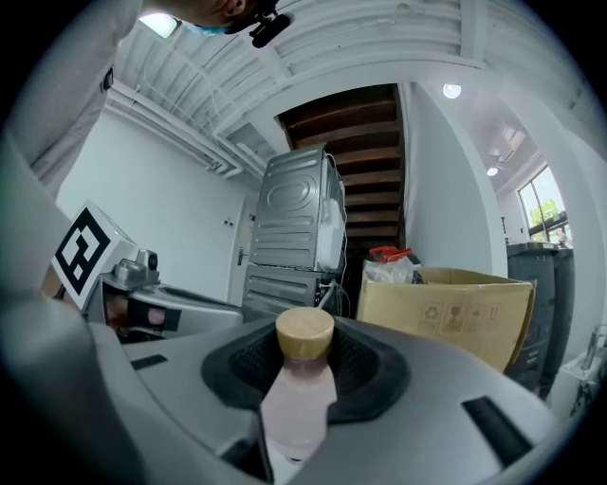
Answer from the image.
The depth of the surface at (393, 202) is 1563mm.
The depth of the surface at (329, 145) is 1397mm.
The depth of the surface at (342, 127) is 1272mm.
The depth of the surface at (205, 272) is 1893mm.
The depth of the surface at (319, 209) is 756mm.
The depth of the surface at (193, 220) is 1724mm.
